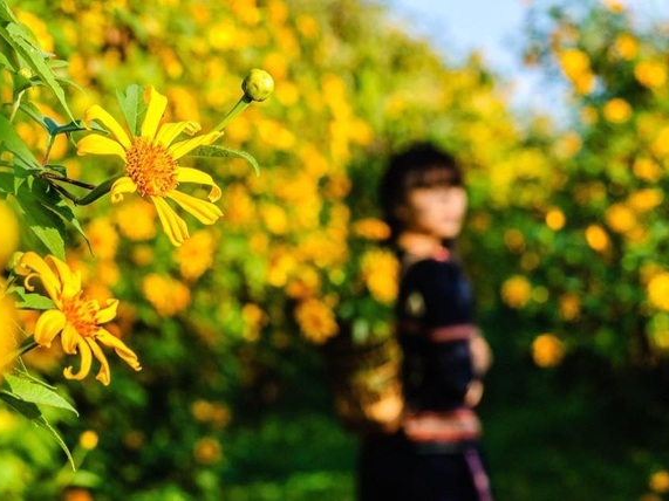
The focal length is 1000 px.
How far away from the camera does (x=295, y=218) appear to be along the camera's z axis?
11.0 feet

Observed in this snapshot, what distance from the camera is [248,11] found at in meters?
2.36

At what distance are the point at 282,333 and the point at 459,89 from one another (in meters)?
1.99

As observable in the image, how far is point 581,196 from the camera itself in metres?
4.30

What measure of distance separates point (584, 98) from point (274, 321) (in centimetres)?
169

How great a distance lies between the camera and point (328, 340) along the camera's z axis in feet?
10.1

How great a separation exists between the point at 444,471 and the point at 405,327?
1.16 ft

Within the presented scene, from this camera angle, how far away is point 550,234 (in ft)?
13.9

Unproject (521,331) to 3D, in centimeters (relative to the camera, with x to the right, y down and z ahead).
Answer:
(105, 46, 559)

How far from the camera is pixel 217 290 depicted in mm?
3228

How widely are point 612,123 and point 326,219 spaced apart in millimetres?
1340

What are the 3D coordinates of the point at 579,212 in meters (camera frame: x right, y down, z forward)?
(1.06, -0.16, 4.31)

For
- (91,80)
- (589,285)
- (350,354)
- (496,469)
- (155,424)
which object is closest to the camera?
(91,80)

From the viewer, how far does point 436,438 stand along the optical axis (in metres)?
2.36

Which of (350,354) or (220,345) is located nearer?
(350,354)

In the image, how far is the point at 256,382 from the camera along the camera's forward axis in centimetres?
645

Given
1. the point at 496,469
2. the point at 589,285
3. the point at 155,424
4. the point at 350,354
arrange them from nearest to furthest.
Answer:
the point at 350,354
the point at 155,424
the point at 589,285
the point at 496,469

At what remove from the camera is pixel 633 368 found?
498 cm

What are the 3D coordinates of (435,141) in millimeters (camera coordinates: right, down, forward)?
(513, -557, 5077)

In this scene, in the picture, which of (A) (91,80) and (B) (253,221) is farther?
(B) (253,221)

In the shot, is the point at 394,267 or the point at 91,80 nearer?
the point at 91,80

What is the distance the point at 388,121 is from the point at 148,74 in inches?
119

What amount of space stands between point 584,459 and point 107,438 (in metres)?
3.37
